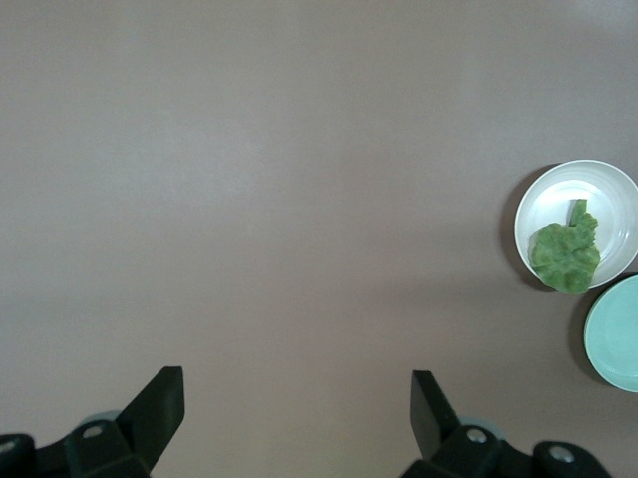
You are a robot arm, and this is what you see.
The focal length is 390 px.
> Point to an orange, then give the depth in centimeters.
no orange in view
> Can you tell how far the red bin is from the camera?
no red bin visible
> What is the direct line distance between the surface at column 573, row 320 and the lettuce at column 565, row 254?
about 12.2 cm
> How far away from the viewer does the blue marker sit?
no blue marker in view
